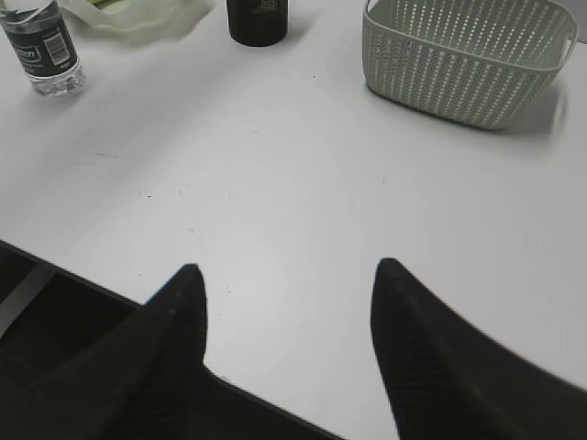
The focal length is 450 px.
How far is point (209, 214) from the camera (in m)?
0.412
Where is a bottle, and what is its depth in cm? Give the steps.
Position in the image: (41, 50)
Opposite edges: (17, 54), (69, 35)
Span in the image = sqrt((69 - 17)**2 + (54 - 35)**2) = 55 px
Actual span ~ 5.6 cm
Distance = focal length * actual span / span in the image = 450 * 5.6 / 55 = 45.8 cm
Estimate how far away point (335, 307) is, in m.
0.356
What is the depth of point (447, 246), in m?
0.393
